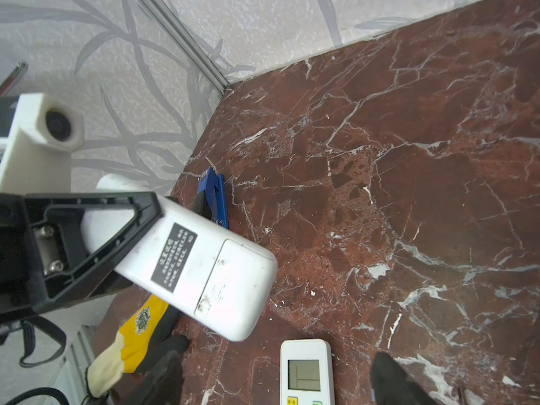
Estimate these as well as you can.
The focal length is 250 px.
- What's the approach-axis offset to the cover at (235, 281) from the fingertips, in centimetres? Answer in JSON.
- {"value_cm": 5.3}
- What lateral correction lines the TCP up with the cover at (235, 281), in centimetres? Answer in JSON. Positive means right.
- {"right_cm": -2.0}
